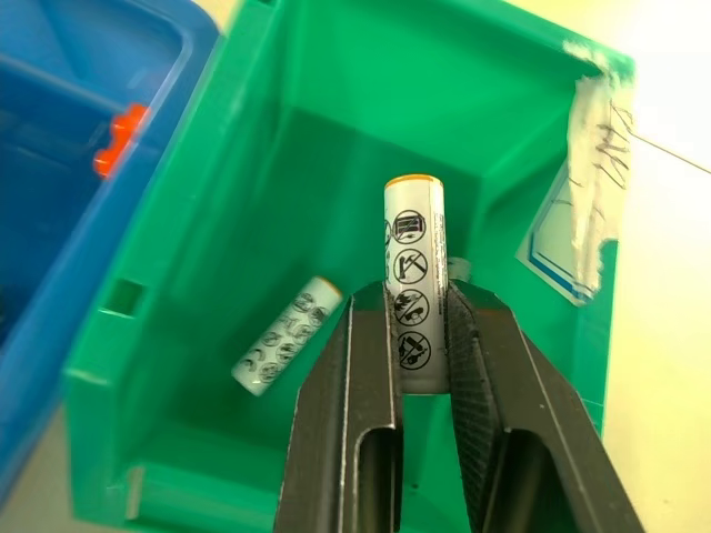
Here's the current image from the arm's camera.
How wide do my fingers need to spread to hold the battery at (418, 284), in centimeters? That'd be about 1.3 centimeters.
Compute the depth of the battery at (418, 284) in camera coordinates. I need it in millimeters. I'd say 92 millimeters.
